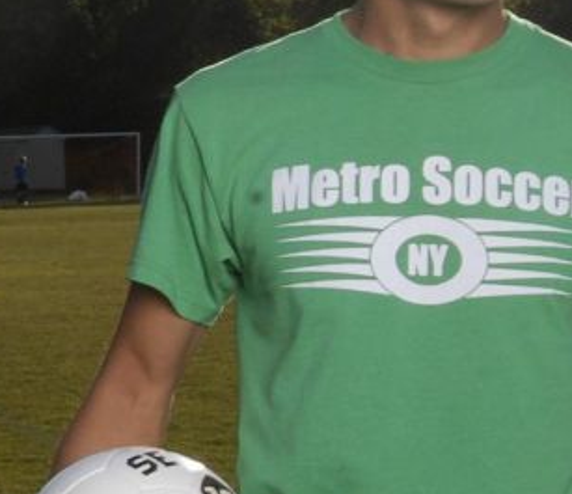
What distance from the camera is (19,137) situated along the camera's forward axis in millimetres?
59295

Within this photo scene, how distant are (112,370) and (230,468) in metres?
6.81

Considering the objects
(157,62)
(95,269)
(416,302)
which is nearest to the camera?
(416,302)

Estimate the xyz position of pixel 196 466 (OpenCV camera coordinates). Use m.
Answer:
(-0.13, 0.31, 2.75)

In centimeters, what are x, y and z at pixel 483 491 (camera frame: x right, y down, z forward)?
(25, 32, 256)

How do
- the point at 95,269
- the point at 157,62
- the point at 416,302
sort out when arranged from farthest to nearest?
the point at 157,62 → the point at 95,269 → the point at 416,302

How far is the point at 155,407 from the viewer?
9.25 feet

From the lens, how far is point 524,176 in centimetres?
260

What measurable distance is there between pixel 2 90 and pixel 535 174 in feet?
206

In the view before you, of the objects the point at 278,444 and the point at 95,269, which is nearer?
the point at 278,444

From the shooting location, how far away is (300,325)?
2606 millimetres

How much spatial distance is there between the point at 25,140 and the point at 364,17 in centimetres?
5702

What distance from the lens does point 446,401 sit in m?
2.56

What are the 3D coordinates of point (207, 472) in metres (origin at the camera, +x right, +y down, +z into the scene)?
(-0.11, 0.32, 2.74)

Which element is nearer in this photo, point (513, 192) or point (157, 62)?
point (513, 192)

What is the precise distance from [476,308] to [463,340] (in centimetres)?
4

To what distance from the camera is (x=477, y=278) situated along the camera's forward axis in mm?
2556

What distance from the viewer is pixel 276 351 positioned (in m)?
2.67

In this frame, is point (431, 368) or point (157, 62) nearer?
point (431, 368)

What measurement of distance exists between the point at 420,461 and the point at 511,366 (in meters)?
0.17

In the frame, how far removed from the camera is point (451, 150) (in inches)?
103

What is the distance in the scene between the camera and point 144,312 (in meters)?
2.80

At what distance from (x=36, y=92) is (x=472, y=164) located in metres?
62.6
